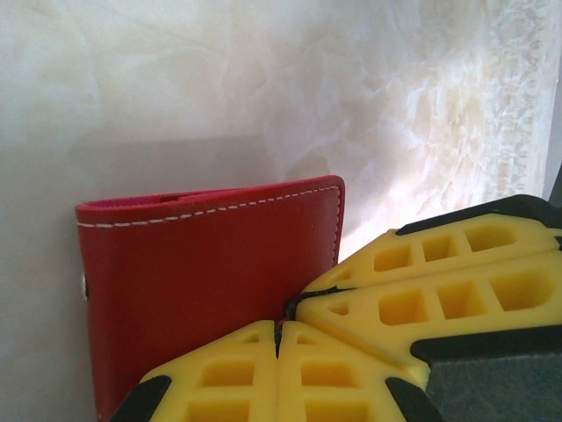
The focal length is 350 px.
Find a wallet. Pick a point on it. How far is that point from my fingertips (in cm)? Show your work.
Where the fingertips would meet: pixel (278, 340), depth ~ 9.4 cm
Wallet: pixel (188, 267), depth ~ 7.5 cm
Forward = object depth - fingertip depth = 7.5 - 9.4 = -1.9 cm
Right of the fingertips ~ -2.0 cm
Down from the fingertips ~ -2.3 cm
Distance = sqrt(forward**2 + right**2 + down**2) = sqrt((-1.9)**2 + (-2.0)**2 + (-2.3)**2) = 3.6 cm
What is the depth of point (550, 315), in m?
0.061
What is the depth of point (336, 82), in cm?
12.7
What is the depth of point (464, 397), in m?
0.064
